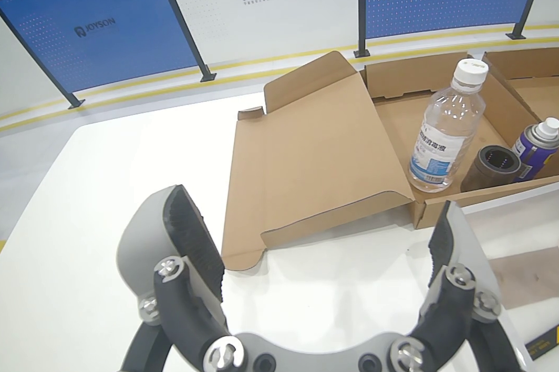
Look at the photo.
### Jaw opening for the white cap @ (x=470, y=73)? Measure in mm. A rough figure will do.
Probably around 30 mm.

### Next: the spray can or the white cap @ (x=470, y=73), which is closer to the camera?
Closer: the white cap

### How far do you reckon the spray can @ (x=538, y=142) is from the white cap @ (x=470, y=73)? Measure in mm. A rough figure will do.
Looks like 136 mm.

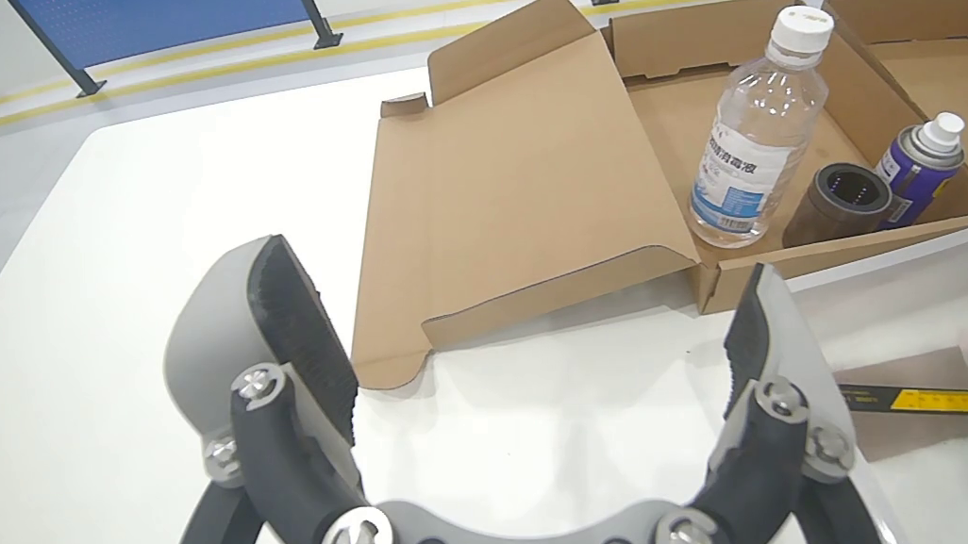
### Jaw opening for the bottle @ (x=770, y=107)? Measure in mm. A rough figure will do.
Probably around 61 mm.

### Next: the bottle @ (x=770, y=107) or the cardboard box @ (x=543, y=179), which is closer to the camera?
Closer: the bottle

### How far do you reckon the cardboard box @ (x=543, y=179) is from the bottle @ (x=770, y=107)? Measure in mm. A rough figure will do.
Looks like 179 mm.

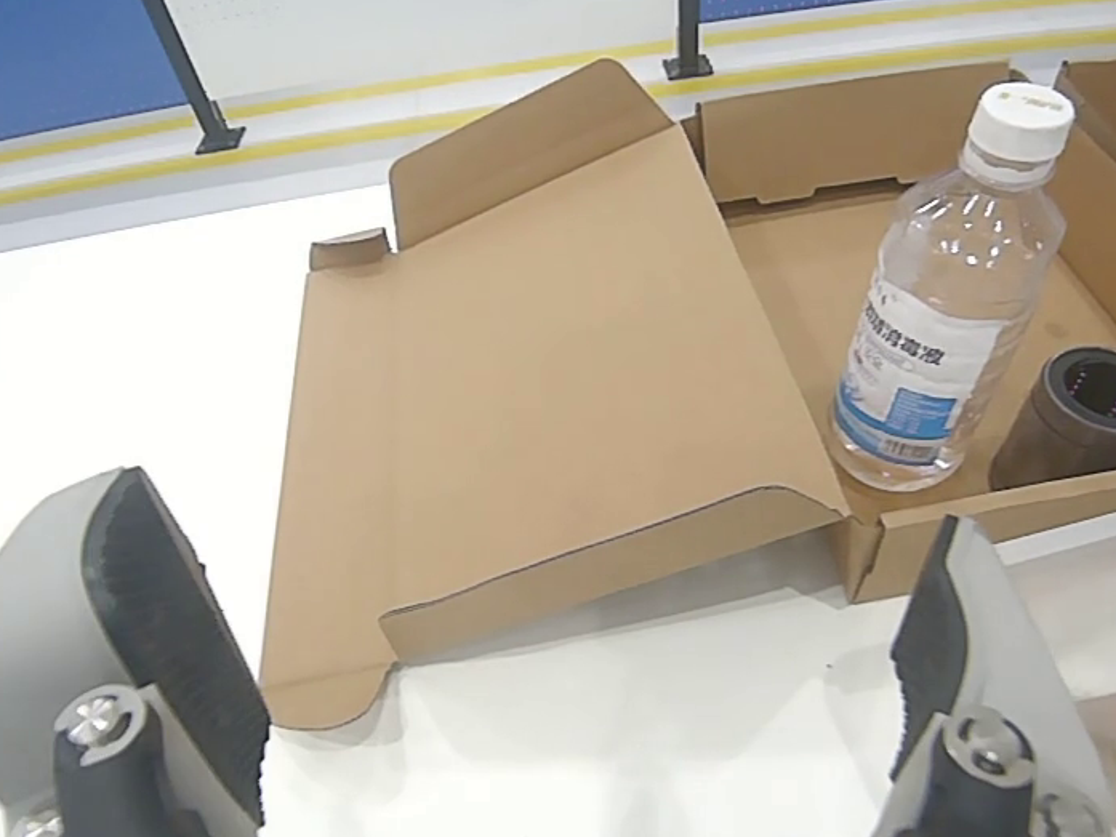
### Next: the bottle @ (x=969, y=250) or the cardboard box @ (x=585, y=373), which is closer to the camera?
Closer: the bottle

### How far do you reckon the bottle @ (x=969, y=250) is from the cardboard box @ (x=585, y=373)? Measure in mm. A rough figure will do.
Looks like 180 mm.

